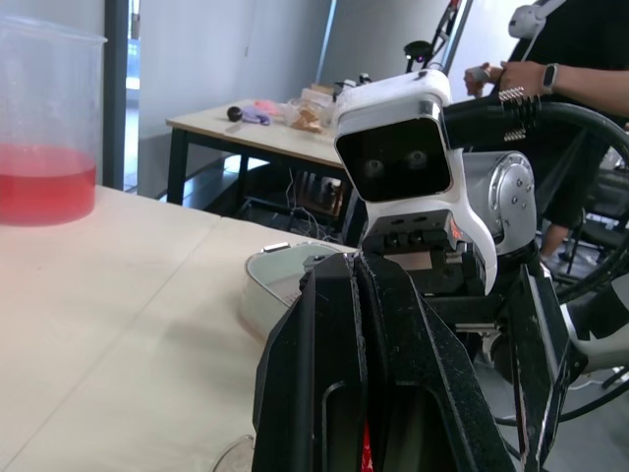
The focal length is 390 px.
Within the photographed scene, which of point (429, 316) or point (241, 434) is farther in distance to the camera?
point (241, 434)

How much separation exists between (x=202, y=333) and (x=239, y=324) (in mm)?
44

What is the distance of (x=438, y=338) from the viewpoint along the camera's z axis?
0.213ft

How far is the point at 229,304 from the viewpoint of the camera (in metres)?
0.480

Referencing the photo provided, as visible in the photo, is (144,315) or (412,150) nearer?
(412,150)

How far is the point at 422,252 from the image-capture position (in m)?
0.154

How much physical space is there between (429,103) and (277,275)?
388 millimetres

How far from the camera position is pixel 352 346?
0.203ft

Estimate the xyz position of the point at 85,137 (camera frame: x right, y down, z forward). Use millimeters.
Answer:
(-341, -144, 566)

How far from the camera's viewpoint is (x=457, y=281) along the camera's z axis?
0.531 ft

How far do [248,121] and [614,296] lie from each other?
146.4 cm

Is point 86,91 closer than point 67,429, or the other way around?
point 67,429

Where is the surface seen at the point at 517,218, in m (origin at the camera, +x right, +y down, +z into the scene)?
(0.135, -0.011, 0.258)

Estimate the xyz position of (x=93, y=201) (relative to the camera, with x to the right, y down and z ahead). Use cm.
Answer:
(-36.6, -5.5, 63.2)

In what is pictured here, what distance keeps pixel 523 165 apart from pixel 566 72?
775mm

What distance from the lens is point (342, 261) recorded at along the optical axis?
0.277 ft

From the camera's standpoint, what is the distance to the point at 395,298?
7.0cm

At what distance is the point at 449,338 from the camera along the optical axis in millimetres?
66

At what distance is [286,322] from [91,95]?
0.624m

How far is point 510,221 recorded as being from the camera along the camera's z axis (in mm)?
257

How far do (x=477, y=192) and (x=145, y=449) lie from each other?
30.6 centimetres

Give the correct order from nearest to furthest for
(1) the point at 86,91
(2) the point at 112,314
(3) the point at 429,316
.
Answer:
(3) the point at 429,316 → (2) the point at 112,314 → (1) the point at 86,91

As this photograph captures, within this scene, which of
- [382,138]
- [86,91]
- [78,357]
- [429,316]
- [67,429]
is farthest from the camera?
[86,91]
